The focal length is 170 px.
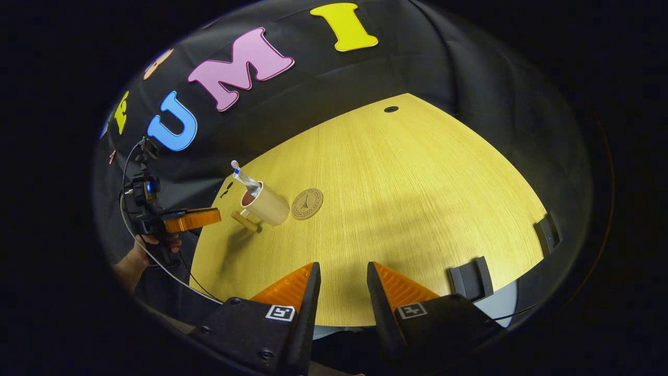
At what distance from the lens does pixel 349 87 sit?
55.1 cm

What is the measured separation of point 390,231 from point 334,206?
13.5 cm

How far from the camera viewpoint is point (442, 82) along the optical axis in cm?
43.5

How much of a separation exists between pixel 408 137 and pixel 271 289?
0.43 m

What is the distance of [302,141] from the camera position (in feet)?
2.14

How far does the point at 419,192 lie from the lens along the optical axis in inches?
10.45

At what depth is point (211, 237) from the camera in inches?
21.42

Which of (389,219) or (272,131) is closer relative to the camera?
(389,219)

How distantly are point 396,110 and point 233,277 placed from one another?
2.569 feet

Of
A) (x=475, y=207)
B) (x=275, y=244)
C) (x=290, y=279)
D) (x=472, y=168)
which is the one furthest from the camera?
(x=275, y=244)

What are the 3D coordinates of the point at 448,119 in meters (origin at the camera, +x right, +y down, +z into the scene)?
(0.312, -0.228, 0.345)

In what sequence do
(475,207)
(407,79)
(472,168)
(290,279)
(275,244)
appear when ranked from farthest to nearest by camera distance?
(407,79), (275,244), (472,168), (475,207), (290,279)

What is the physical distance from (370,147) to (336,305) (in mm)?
410

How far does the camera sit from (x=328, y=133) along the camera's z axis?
0.59 metres

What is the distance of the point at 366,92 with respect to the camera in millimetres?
576

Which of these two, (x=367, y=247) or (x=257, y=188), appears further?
(x=257, y=188)

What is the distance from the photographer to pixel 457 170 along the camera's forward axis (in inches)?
9.67

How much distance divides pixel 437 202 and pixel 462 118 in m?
0.60

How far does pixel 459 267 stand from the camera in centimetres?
14.6

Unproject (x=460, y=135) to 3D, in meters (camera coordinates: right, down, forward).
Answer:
(0.291, -0.151, 0.290)

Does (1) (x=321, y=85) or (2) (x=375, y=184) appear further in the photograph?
(1) (x=321, y=85)

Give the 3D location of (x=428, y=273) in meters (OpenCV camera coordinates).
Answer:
(0.123, 0.122, 0.172)

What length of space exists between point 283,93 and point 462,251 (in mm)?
748
